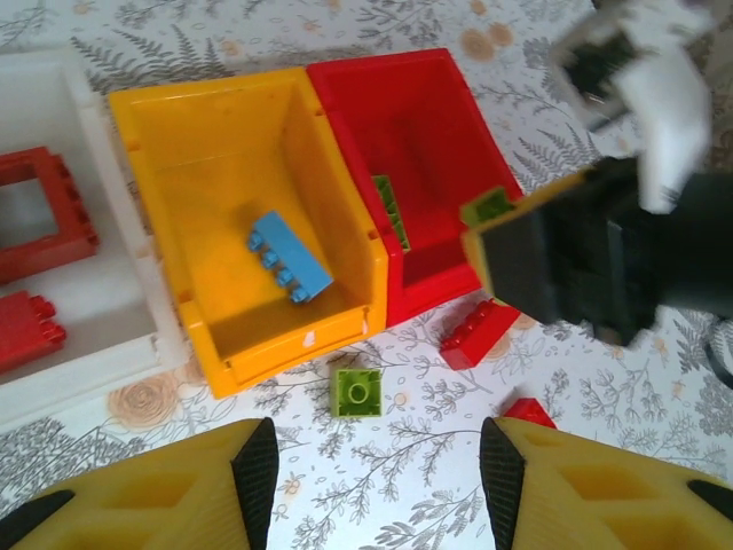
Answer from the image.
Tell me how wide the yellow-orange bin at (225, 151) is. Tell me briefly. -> roughly 11.9 cm
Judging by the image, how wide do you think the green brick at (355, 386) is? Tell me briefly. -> Maybe 3.5 cm.
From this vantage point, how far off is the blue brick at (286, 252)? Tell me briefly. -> 29.8 cm, roughly.
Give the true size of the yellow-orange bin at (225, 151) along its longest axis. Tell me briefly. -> Approximately 18.1 cm.
